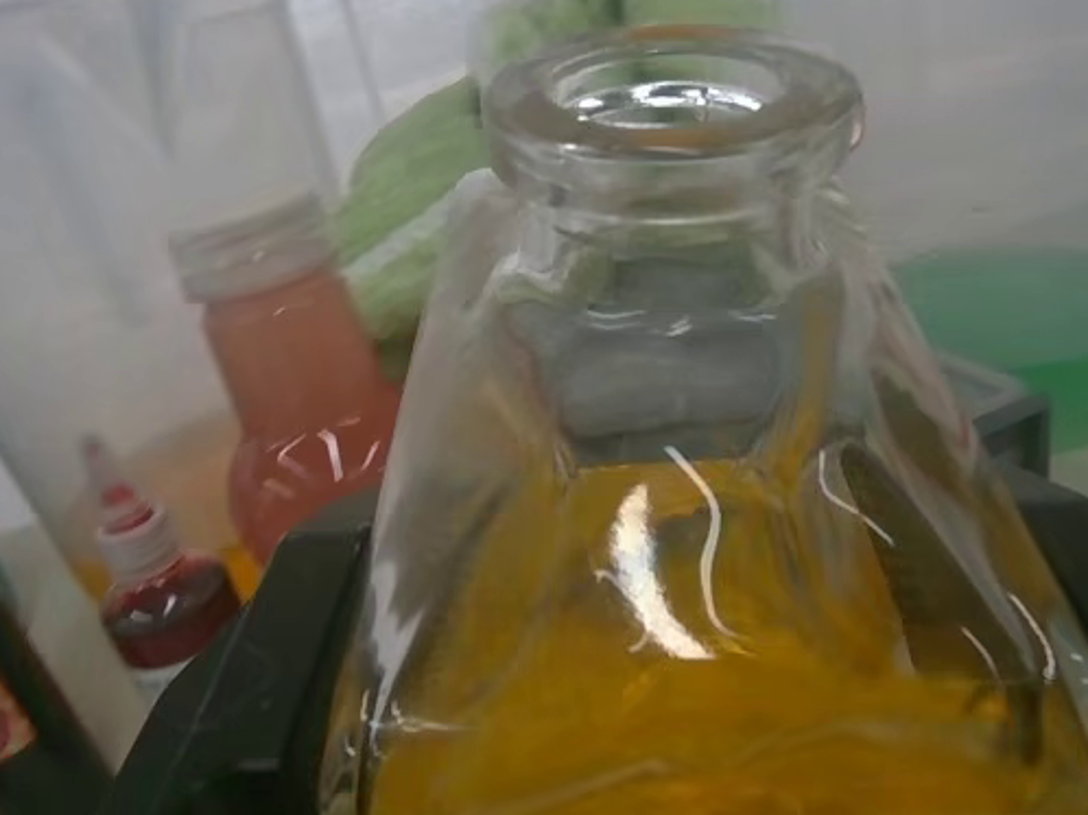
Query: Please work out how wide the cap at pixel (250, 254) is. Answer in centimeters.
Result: 1.7 centimeters.
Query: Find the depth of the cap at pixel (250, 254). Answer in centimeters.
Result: 21.0 centimeters.
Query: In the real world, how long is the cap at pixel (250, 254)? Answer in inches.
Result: 1.4 inches.
